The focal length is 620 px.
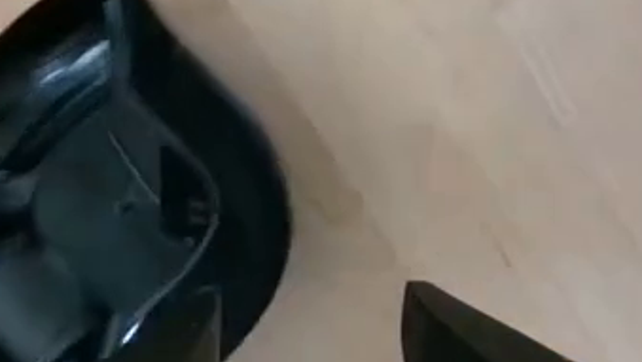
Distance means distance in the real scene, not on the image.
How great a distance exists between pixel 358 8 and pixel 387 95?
22 millimetres

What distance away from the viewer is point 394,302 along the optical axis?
0.163 metres

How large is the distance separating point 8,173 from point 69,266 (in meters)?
0.029

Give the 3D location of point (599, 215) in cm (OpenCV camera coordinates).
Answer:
(6.6, 0.8, 15.7)

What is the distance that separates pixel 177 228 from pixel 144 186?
0.52 inches

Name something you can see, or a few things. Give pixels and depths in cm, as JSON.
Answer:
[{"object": "glossy leaf-shaped plate", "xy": [205, 182], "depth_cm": 14.9}]

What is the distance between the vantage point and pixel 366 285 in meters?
0.162

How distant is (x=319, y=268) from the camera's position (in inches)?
6.36

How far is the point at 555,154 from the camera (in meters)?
0.155

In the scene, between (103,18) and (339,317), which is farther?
(339,317)

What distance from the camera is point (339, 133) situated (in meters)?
0.156

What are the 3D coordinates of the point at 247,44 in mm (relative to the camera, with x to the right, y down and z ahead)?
(-19, -34, 153)

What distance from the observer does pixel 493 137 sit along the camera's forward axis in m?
0.155

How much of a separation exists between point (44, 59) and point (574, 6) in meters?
0.124

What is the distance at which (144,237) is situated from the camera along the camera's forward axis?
0.154 meters

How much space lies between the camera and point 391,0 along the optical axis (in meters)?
0.150
